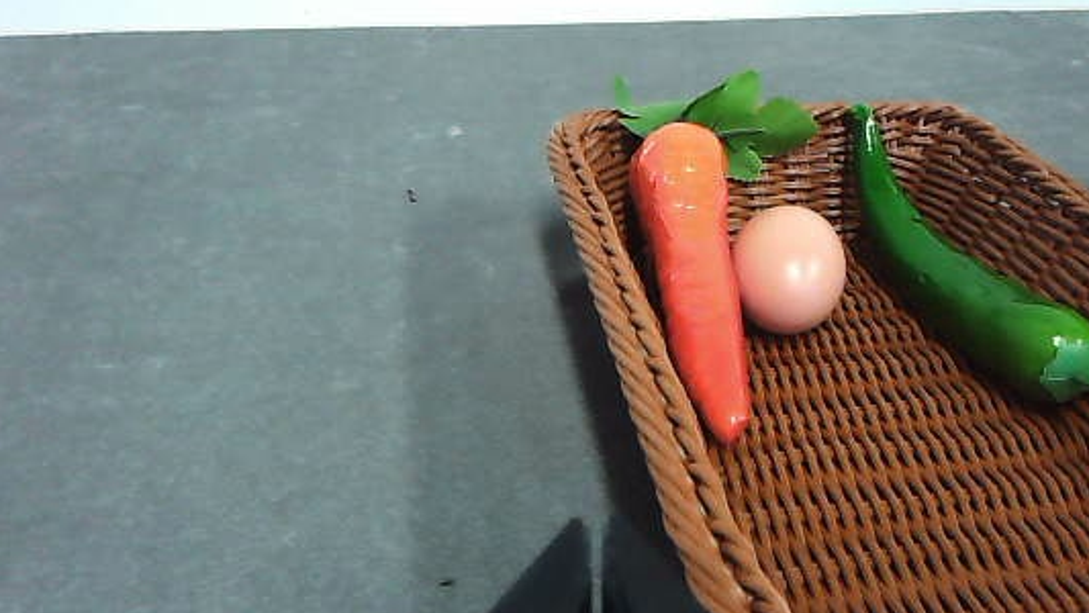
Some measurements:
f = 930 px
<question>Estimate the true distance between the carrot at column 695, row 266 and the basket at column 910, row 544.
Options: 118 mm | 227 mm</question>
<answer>118 mm</answer>
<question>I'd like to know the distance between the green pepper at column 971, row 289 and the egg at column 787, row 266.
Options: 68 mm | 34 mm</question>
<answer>68 mm</answer>
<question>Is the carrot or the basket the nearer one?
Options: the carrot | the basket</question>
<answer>the basket</answer>
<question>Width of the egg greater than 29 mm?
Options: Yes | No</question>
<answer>Yes</answer>
